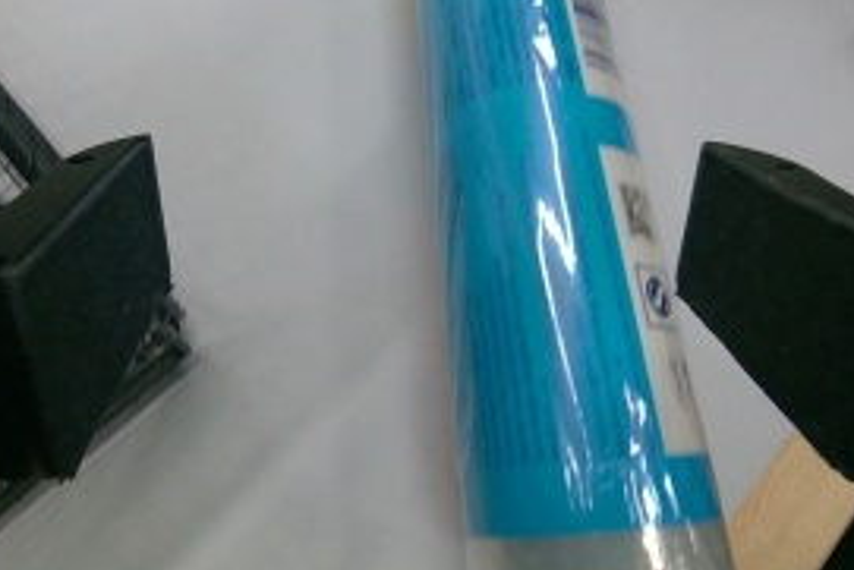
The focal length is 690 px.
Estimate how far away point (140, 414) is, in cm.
20.1
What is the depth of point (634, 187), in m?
0.177
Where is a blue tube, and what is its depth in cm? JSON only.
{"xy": [581, 433], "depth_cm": 15.5}
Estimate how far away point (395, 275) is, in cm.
22.1
